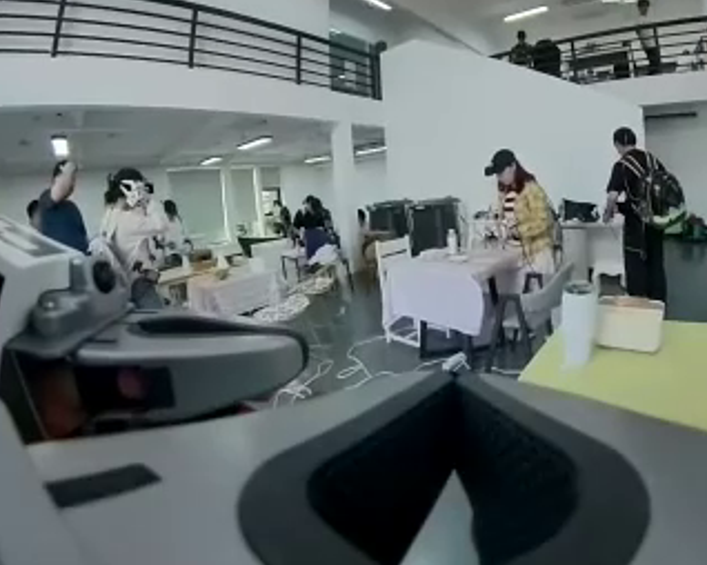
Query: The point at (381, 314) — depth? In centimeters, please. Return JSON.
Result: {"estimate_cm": 355.6}
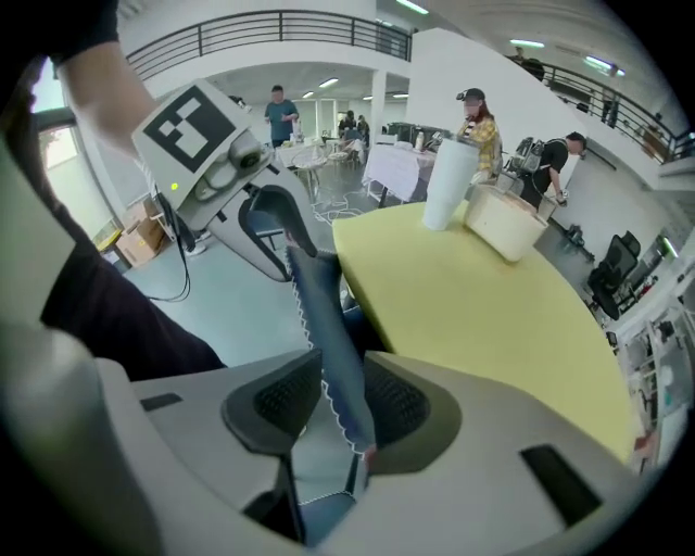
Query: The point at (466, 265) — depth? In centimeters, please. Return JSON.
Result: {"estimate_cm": 33.2}
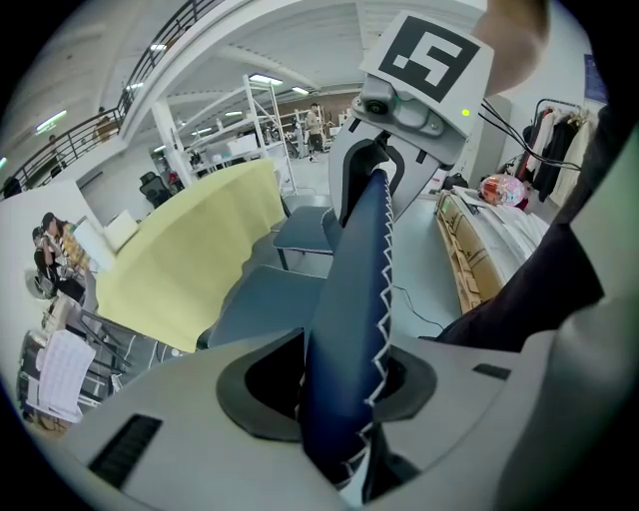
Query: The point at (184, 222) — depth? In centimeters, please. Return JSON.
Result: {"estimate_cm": 45.0}
